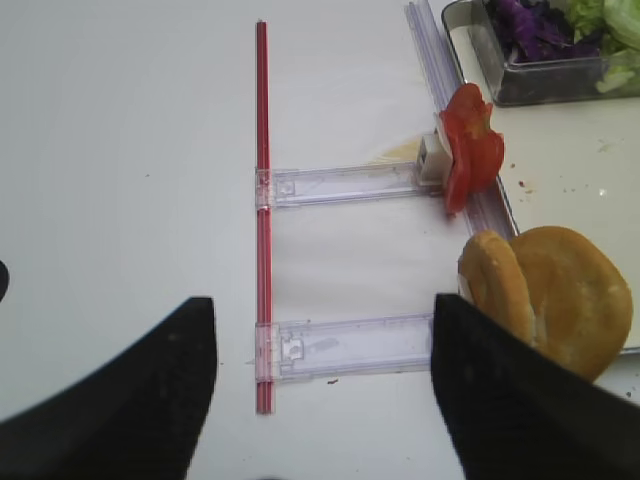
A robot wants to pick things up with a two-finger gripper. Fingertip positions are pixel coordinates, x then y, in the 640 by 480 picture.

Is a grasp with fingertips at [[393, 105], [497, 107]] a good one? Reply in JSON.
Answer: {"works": false, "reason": "off_balance"}

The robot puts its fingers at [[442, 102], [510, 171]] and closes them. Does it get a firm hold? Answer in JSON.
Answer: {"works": true}

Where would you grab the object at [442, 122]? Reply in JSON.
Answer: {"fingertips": [[419, 125], [491, 199]]}

